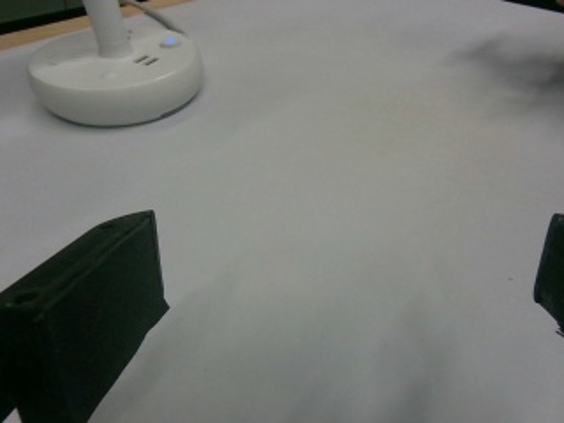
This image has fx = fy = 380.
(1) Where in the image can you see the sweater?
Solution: I don't see the sweater anywhere in the frame.
(2) How far away from the viewer does the blue-lit button sit? Answer in a sentence.
Solution: The blue-lit button is at a depth of 305 mm.
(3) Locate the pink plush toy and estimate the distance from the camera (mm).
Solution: I can't find the pink plush toy in this picture.
